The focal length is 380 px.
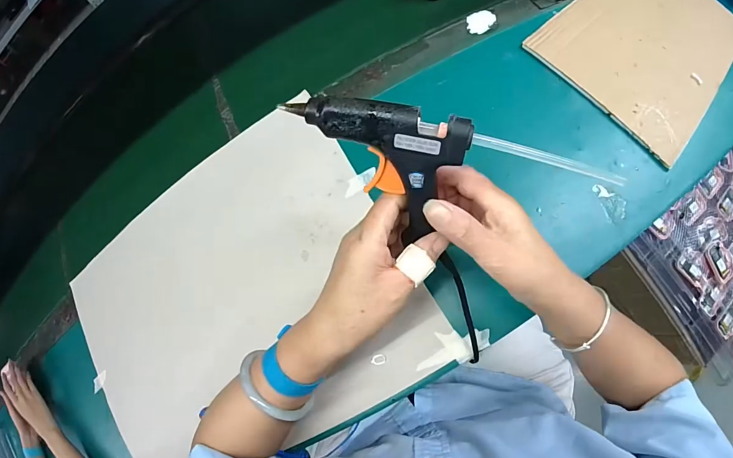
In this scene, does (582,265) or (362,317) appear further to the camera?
(582,265)

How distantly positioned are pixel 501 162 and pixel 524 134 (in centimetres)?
4.4

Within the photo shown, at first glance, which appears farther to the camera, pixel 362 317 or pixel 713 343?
pixel 713 343

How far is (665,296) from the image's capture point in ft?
1.870

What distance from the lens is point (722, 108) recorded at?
324mm

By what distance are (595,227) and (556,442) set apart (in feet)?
0.731

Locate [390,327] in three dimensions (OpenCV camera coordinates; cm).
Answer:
(2.3, 9.9, 37.3)

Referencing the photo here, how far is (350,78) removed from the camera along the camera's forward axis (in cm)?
45.3

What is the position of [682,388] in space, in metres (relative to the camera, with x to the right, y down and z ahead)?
(0.269, 0.150, 0.228)

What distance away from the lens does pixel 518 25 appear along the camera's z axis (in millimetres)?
417

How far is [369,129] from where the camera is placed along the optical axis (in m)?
0.236

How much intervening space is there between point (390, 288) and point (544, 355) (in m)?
0.345

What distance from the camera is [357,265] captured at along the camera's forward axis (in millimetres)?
255

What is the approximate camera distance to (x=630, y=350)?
252 mm

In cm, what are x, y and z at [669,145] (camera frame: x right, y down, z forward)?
(35.2, -9.7, 33.7)

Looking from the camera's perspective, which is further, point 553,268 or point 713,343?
point 713,343

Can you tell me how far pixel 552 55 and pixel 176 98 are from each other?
1.789ft

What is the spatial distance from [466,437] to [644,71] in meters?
0.478

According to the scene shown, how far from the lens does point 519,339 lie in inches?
19.07

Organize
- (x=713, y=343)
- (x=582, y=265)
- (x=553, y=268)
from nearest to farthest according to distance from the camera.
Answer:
1. (x=553, y=268)
2. (x=582, y=265)
3. (x=713, y=343)

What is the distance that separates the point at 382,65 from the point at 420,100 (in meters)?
0.077

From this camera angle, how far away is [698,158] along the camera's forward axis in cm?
32.6

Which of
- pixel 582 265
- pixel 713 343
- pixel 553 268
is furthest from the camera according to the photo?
pixel 713 343
